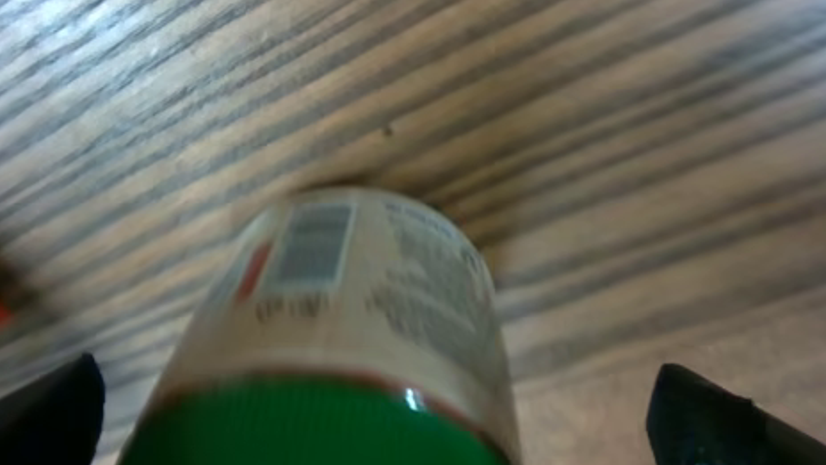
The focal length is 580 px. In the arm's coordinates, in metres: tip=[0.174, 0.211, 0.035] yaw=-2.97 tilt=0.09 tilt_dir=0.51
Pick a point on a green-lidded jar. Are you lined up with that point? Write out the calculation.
Green-lidded jar: pixel (332, 396)
Going straight down, the gripper lands at: (393, 232)
Gap right in the image ≈ -0.004 m
Gap up in the image ≈ 0.016 m (measured in the arm's xy plane; from this camera angle, the point appears below the landing spot)
Image right, in the arm's axes = (cos(yaw), sin(yaw)) = (cos(-2.97), sin(-2.97)) = (-0.985, -0.171)
Image up, in the arm's axes = (-sin(yaw), cos(yaw)) = (0.171, -0.985)
Move = gap right × image right + gap up × image up = -0.004 × (-0.985, -0.171) + 0.016 × (0.171, -0.985) = (0.007, -0.015) m
Goal = tip + move = (0.174, 0.211) + (0.007, -0.015) = (0.181, 0.196) m
Distance to move = √(0.007² + (-0.015)²) = 0.017 m
Lined up (within 0.02 m)? 0.017 < 0.02, so yes
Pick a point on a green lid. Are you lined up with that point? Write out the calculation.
Green lid: pixel (292, 439)
Going straight down, the gripper lands at: (393, 232)
Gap right in the image ≈ -0.008 m
Gap up in the image ≈ 0.015 m (measured in the arm's xy plane; from this camera angle, the point appears below the landing spot)
Image right, in the arm's axes = (cos(yaw), sin(yaw)) = (cos(-2.97), sin(-2.97)) = (-0.985, -0.171)
Image up, in the arm's axes = (-sin(yaw), cos(yaw)) = (0.171, -0.985)
Move = gap right × image right + gap up × image up = -0.008 × (-0.985, -0.171) + 0.015 × (0.171, -0.985) = (0.010, -0.013) m
Goal = tip + move = (0.174, 0.211) + (0.010, -0.013) = (0.184, 0.198) m
Distance to move = √(0.010² + (-0.013)²) = 0.016 m
Lined up (within 0.02 m)? 0.016 < 0.02, so yes
